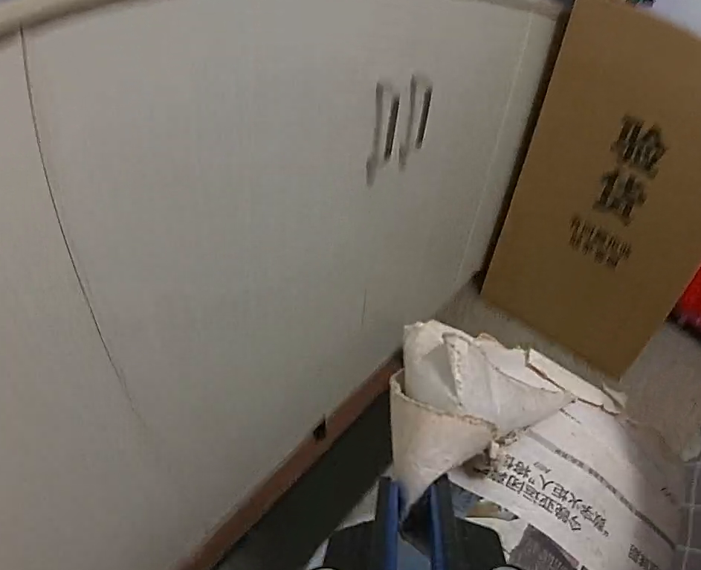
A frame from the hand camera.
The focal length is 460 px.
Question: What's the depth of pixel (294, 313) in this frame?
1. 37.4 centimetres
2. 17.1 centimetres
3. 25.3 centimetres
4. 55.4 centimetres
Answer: 4.

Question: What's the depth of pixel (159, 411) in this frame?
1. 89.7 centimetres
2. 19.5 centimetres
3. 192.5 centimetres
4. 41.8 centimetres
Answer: 4.

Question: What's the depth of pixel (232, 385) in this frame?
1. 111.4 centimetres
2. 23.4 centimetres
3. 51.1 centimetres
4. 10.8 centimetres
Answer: 3.

